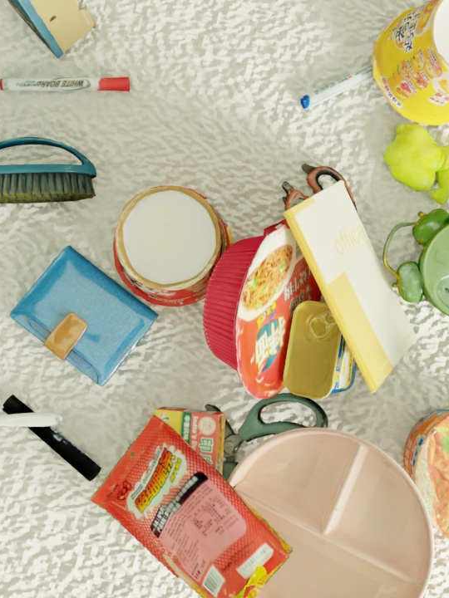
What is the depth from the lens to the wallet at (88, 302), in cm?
85.4
